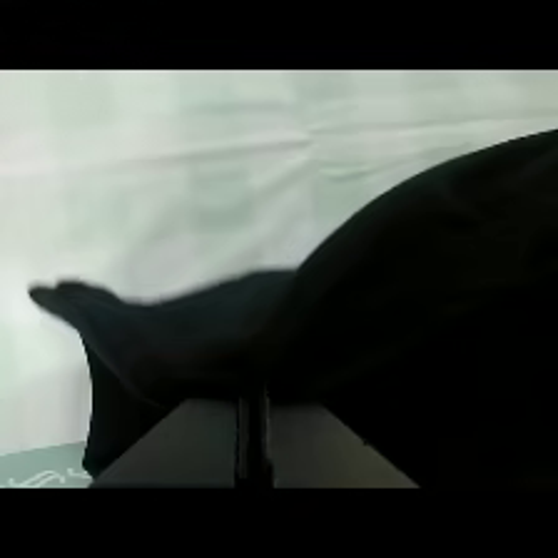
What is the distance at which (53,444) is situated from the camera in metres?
0.351

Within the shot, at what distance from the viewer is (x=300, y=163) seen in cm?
37.8

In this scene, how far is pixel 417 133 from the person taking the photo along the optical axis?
38.9cm

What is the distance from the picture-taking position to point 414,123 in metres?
0.390

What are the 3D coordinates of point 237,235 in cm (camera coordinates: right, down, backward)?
(-1.4, -3.3, -37.1)

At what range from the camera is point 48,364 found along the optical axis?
13.84 inches

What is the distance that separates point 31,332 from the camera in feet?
1.151

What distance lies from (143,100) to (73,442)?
0.210 m

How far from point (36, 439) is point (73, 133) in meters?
0.183

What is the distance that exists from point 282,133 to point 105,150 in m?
0.110

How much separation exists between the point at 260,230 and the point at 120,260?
0.285ft

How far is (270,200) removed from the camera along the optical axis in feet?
1.228

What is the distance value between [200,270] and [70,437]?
125 mm

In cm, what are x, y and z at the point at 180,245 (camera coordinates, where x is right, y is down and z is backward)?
(-4.8, -2.6, -36.5)

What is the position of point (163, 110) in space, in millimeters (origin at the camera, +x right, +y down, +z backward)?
(-59, -109, -368)

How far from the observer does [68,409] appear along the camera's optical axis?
35.2cm

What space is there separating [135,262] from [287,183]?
106 millimetres

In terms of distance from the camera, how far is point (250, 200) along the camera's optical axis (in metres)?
0.372
